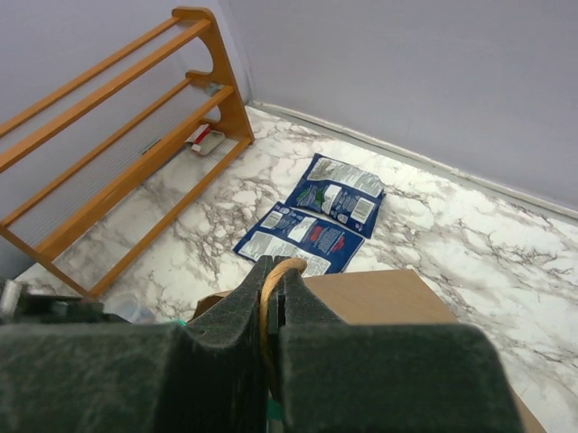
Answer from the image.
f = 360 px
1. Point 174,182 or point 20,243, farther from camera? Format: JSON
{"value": "point 174,182"}
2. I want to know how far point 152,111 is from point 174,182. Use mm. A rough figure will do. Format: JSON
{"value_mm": 162}
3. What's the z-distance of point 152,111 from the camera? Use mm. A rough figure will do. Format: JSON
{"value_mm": 763}
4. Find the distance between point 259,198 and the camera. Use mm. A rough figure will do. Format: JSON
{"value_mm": 734}
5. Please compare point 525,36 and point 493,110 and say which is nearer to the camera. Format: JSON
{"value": "point 525,36"}
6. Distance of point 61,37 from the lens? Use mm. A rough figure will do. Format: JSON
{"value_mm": 640}
